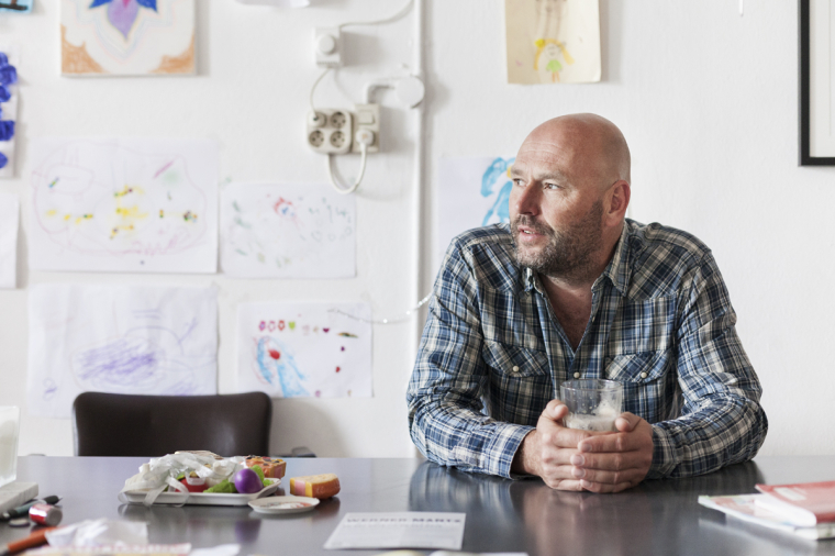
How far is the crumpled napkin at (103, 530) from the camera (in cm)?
77.0
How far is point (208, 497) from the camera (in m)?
0.953
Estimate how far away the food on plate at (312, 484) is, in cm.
98.1
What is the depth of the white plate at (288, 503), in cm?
93.1
